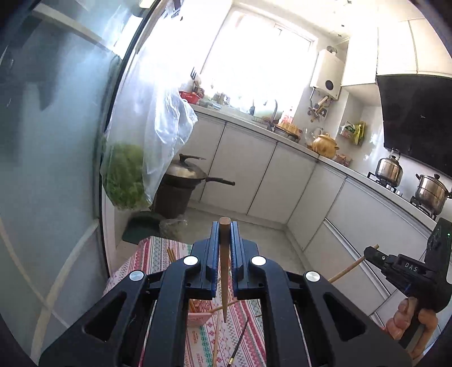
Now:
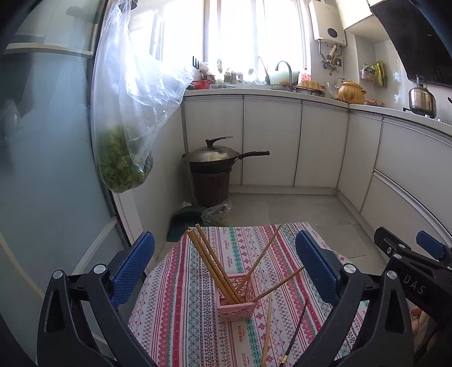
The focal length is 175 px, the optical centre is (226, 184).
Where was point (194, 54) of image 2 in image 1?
[195, 65]
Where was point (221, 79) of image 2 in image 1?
[209, 96]
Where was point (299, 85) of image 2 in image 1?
[278, 125]
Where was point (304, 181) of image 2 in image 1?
[257, 212]
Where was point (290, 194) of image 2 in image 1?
[242, 221]
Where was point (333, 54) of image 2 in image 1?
[322, 104]
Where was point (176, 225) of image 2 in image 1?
[135, 227]
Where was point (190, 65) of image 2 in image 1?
[188, 75]
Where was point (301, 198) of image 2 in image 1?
[250, 227]
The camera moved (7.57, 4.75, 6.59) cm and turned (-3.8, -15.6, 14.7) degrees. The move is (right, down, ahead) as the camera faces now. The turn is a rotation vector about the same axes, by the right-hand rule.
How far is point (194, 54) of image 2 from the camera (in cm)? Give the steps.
Match in image 1: (195, 65)
Lens distortion: too large to triangulate
Estimated depth ≈ 116.7 cm
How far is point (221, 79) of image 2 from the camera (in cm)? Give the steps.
Match in image 1: (209, 96)
Lens distortion: too large to triangulate
Estimated depth ≈ 149.0 cm
